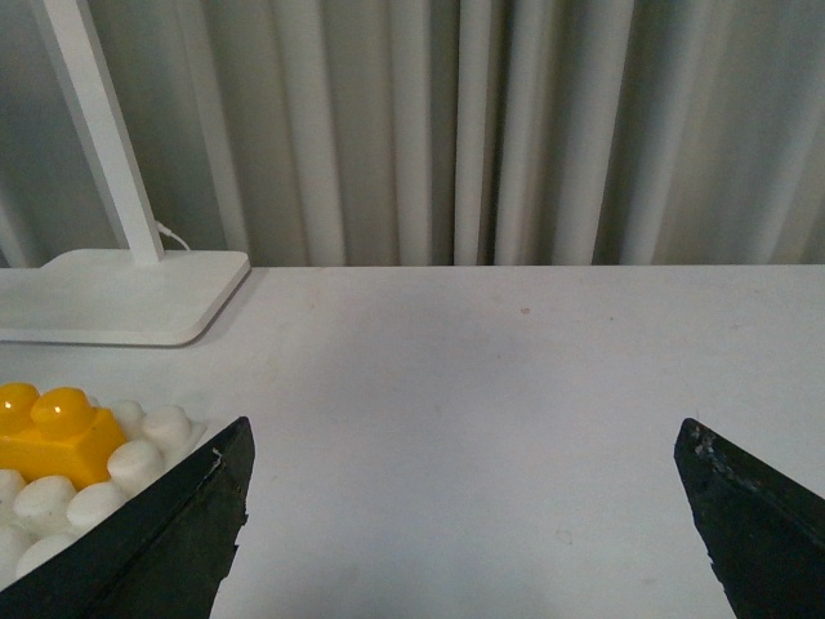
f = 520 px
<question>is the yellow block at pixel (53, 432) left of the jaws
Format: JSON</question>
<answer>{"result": true}</answer>
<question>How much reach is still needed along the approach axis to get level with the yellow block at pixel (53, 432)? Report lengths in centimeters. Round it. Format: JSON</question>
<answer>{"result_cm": 12}</answer>
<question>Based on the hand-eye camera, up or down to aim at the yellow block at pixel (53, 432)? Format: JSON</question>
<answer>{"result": "down"}</answer>
